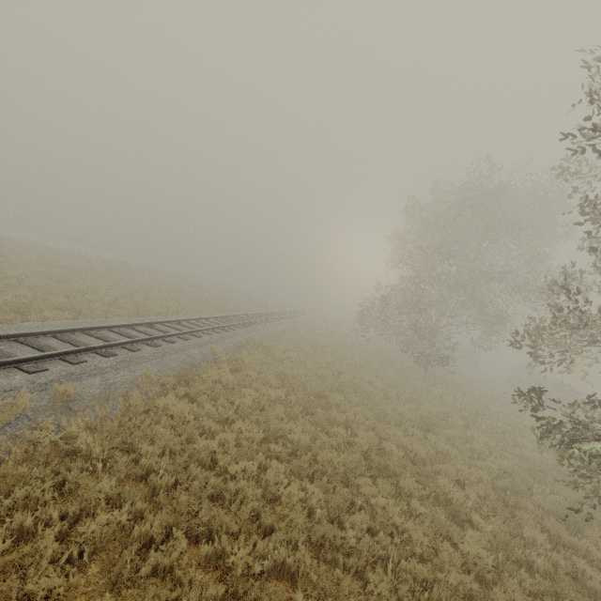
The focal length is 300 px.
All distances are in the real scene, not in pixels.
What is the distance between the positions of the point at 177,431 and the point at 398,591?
5.24m

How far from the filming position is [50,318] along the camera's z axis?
39.2 ft

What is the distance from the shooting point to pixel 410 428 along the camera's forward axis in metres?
11.7

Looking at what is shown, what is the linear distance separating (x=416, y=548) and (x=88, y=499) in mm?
5565

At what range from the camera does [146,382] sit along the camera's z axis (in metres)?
8.61

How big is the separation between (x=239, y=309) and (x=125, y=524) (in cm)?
2684

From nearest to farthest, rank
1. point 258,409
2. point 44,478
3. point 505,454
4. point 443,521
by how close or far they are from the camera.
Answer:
1. point 44,478
2. point 443,521
3. point 258,409
4. point 505,454

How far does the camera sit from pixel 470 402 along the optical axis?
60.7ft

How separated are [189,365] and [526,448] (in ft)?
51.1

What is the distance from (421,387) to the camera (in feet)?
66.9

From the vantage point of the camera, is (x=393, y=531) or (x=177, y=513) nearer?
(x=177, y=513)

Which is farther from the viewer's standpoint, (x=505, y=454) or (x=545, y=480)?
(x=505, y=454)

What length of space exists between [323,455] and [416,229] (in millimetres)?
21040

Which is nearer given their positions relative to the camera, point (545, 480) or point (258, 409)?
point (258, 409)

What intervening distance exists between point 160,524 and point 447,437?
1093 cm

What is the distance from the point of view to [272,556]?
4777 mm

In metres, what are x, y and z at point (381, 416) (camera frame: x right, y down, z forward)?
(3.21, 4.58, 11.87)

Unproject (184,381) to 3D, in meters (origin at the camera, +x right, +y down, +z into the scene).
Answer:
(-3.89, 2.72, 10.08)

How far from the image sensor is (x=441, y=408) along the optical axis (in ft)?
50.4

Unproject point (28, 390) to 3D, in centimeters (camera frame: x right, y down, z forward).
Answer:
(-579, 191, 639)

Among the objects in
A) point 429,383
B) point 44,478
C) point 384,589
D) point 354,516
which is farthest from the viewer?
point 429,383
